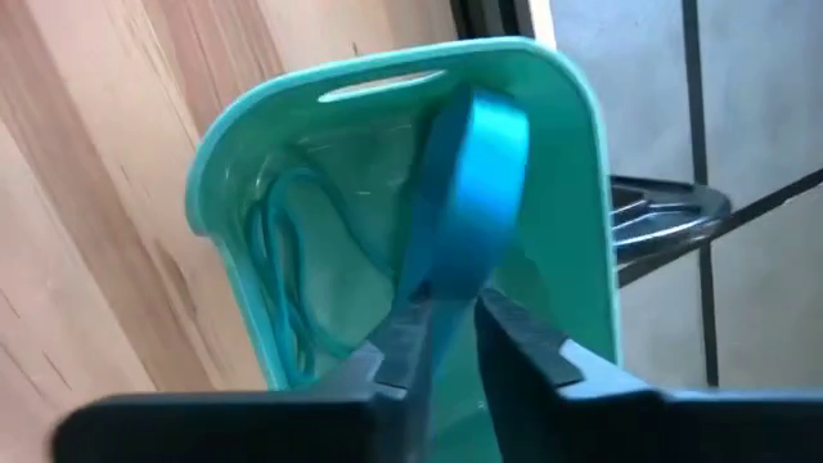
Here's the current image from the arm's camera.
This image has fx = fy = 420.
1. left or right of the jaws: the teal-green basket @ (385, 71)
left
